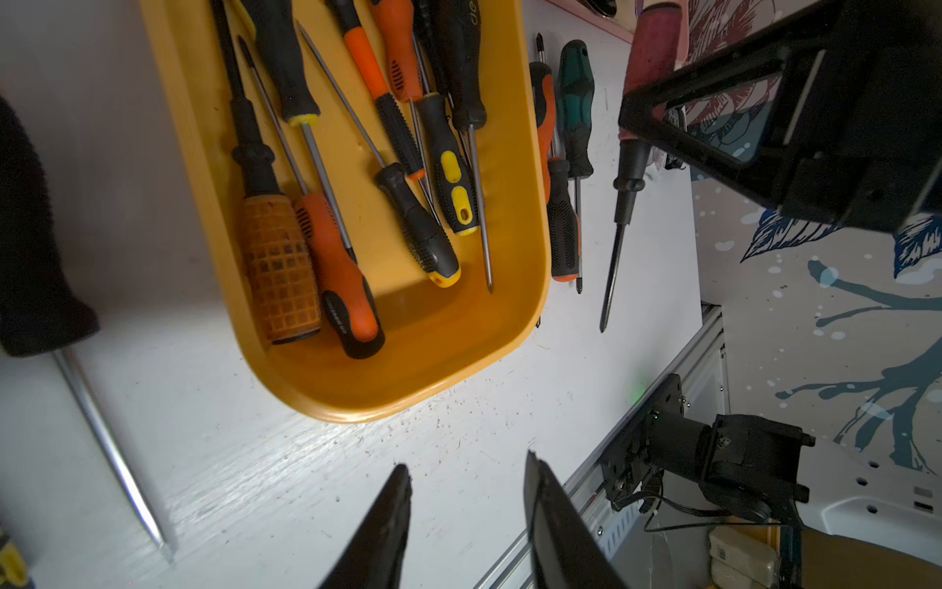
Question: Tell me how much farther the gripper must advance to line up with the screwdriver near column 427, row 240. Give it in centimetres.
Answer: Along the gripper's pointing direction, the screwdriver near column 427, row 240 lies ahead of the fingertips by 12.8 centimetres.

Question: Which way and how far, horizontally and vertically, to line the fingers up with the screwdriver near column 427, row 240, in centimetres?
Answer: For the TCP to aim directly at the screwdriver near column 427, row 240, the required in-plane correction is 2.5 centimetres to the left and 2.2 centimetres up.

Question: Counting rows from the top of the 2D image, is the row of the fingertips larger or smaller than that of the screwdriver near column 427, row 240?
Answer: The row number is larger for the fingertips.

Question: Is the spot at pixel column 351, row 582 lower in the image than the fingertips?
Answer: Yes.

